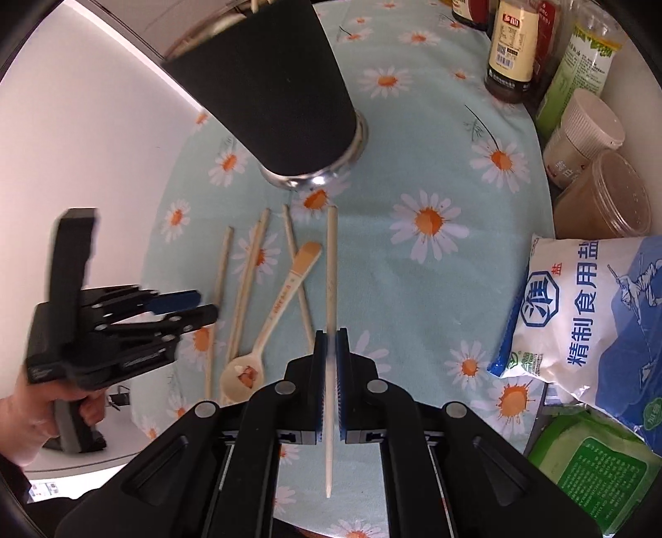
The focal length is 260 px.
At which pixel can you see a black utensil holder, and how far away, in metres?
[281, 95], 0.131 metres

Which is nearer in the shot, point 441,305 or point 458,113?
point 441,305

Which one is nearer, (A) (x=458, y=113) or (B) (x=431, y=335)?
(B) (x=431, y=335)

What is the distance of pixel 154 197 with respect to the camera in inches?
47.19

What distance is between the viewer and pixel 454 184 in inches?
7.37

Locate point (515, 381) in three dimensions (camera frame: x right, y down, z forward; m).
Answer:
(0.141, 0.085, 0.143)

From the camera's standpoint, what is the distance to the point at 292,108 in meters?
0.145

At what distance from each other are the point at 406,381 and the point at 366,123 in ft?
0.770

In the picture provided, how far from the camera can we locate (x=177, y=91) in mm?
1097

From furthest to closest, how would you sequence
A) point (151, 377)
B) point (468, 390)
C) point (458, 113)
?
point (151, 377)
point (458, 113)
point (468, 390)

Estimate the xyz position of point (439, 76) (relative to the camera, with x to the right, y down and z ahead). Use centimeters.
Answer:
(12.5, -22.2, 21.2)

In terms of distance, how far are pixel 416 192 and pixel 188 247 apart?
24.5 cm

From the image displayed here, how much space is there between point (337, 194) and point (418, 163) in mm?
78

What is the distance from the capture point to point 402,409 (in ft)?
0.221

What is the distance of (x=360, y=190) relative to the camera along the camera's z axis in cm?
21.1

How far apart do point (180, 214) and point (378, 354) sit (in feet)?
0.917

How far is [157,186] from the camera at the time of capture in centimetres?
120.1

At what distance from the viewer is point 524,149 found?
169 mm

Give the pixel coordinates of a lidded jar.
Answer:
[581, 136]
